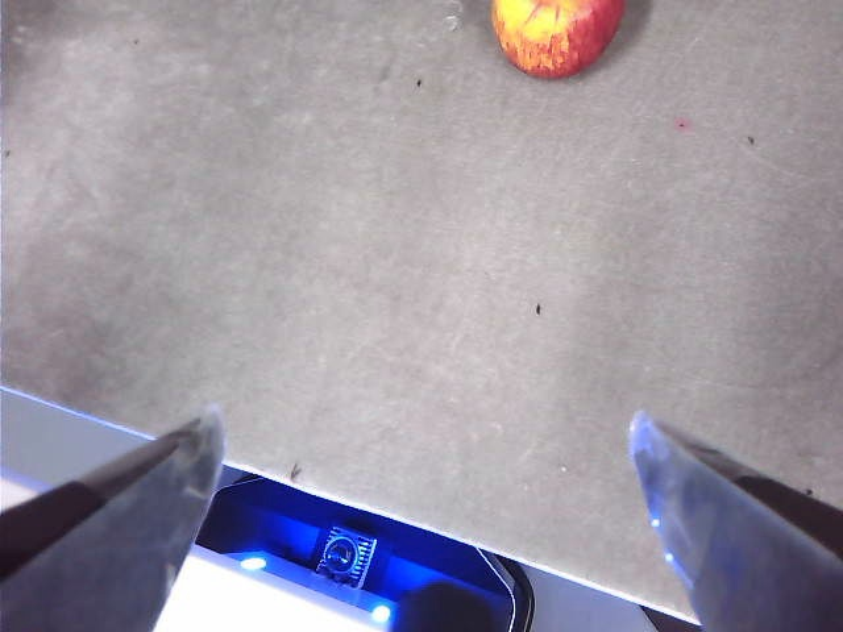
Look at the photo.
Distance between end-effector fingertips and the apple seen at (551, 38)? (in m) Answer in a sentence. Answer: Right now, the apple seen at (551, 38) is 0.250 metres from the gripper tips.
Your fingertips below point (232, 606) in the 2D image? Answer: No.
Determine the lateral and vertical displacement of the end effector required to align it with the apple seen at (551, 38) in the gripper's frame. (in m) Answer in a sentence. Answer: To line the gripper up with the apple seen at (551, 38) in its own frame, it should move 0.062 metres to the right and 0.094 metres up.
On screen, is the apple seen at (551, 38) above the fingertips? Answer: Yes.
